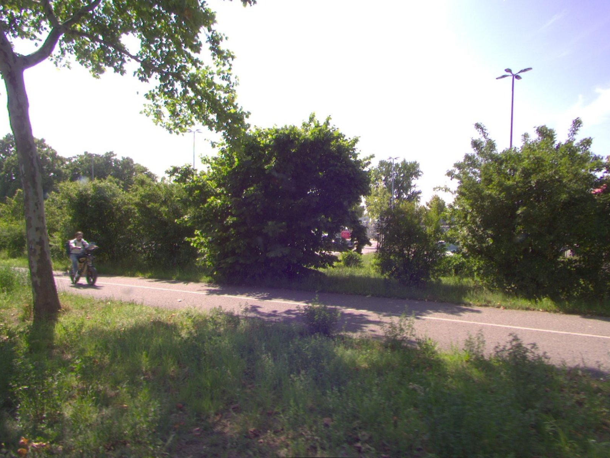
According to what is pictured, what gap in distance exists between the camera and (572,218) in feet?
26.2

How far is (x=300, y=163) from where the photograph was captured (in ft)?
37.6

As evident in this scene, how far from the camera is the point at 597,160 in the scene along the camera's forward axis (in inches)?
324

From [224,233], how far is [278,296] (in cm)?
306

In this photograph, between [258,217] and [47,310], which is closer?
[47,310]

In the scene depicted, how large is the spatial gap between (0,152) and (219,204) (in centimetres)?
9187

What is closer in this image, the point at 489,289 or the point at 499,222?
the point at 499,222

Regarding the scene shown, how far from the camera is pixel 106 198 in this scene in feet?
57.4

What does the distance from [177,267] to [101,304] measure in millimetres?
7451

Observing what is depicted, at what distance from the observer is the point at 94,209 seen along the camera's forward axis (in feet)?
55.6

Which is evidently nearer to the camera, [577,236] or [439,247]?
[577,236]

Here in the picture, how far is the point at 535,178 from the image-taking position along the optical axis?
7.95 metres

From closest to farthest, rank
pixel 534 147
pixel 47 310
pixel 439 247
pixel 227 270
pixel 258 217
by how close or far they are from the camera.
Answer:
1. pixel 47 310
2. pixel 534 147
3. pixel 439 247
4. pixel 227 270
5. pixel 258 217

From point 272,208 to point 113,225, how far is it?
11.3 m

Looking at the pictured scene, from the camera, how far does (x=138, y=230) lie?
17391mm

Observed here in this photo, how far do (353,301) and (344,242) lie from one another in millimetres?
5720

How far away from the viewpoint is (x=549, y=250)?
831 centimetres

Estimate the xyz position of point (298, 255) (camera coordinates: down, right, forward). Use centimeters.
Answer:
(76, -19, 1091)

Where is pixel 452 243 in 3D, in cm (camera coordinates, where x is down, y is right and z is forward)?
(40, 414, 1040)

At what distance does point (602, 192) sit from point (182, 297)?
34.2 ft

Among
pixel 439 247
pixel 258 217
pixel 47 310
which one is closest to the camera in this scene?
pixel 47 310

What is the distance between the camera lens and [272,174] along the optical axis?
10458 millimetres

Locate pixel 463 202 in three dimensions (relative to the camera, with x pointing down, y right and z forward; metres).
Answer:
(-0.63, 3.95, 9.21)
